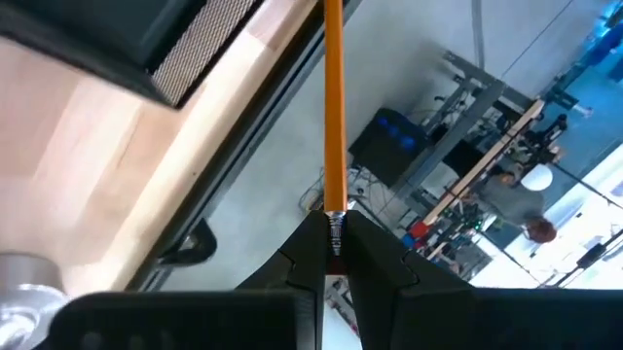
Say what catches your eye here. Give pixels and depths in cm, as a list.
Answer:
- metal ferrule [335,223]: 9.8 cm
- orange pencil [332,107]: 10.9 cm

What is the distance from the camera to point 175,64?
0.683 ft

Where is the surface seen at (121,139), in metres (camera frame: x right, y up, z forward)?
(-0.147, 0.027, 0.246)

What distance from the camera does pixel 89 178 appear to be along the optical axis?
0.820 feet

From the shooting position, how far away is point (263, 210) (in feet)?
8.15

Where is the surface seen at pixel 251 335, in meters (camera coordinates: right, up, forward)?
(-0.006, -0.018, 0.035)

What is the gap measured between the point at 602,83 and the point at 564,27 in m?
1.03

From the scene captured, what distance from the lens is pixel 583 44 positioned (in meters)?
4.26

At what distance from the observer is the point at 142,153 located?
0.877 ft

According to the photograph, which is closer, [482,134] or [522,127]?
[522,127]

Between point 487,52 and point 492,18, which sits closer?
point 492,18

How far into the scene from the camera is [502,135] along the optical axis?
7.713 feet

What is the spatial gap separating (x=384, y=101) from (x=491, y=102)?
811mm

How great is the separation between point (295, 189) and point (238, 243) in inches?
25.31

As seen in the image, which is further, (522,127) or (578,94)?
(578,94)

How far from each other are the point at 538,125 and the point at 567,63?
104.22 inches

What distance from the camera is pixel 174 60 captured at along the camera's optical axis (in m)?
0.21

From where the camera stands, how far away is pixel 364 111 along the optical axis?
7.982ft
